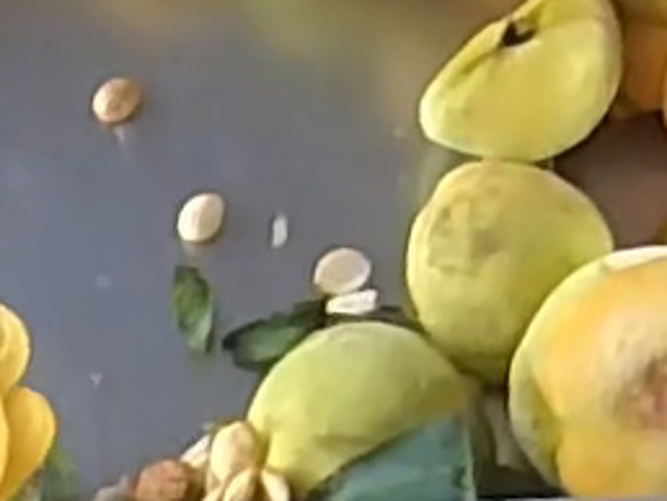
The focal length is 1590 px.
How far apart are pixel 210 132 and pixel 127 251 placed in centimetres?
4.9

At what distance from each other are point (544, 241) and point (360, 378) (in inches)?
2.40

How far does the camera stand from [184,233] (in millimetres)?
450

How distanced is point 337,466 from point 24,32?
19.7 cm

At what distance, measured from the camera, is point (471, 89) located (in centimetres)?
41.9

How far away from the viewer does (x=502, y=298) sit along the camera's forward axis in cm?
40.7

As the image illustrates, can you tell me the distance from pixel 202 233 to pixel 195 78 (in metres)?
0.07

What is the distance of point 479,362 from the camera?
415 millimetres

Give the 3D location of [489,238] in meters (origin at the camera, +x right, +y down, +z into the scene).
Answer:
(0.040, -0.003, 0.411)

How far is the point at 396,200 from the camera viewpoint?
0.46m

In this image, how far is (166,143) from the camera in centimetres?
47.6

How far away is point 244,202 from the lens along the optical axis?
1.509ft

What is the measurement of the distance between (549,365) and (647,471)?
3.5cm

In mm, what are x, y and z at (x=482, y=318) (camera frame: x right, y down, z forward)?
(38, 17, 411)

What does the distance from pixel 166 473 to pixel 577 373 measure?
10.8 centimetres

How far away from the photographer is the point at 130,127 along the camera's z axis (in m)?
0.48

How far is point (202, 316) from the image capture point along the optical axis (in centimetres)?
43.9

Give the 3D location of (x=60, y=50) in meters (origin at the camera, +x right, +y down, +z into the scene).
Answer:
(-0.087, -0.064, 0.502)
